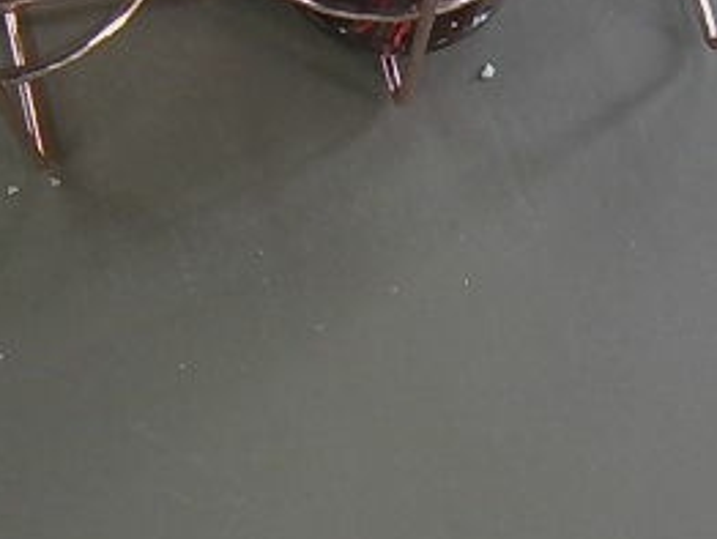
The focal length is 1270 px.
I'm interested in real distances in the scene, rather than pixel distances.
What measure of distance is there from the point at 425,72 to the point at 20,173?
0.105 meters

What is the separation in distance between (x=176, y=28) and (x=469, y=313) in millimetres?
105

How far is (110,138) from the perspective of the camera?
1.093 ft

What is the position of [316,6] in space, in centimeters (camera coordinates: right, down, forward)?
(-0.9, -5.6, 27.9)

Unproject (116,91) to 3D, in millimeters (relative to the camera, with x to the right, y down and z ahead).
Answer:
(-60, -44, 336)

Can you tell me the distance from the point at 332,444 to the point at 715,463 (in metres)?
0.100

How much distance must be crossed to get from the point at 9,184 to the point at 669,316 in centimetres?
16.9

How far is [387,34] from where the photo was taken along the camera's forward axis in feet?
1.075

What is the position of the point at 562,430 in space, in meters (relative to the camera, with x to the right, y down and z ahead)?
(0.052, 0.041, 0.322)

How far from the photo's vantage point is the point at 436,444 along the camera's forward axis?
1.048 feet

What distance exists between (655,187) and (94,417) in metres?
0.156

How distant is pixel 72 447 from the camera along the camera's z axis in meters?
0.315

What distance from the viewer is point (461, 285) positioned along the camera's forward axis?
0.330 m

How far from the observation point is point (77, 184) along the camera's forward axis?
12.99 inches

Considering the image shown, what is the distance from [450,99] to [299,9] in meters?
0.045

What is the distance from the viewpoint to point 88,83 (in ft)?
1.103

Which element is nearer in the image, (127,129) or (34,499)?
(34,499)

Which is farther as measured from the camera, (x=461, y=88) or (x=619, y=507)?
(x=461, y=88)

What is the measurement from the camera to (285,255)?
32.9 cm

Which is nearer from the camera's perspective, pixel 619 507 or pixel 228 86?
pixel 619 507

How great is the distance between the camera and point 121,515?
12.26 inches
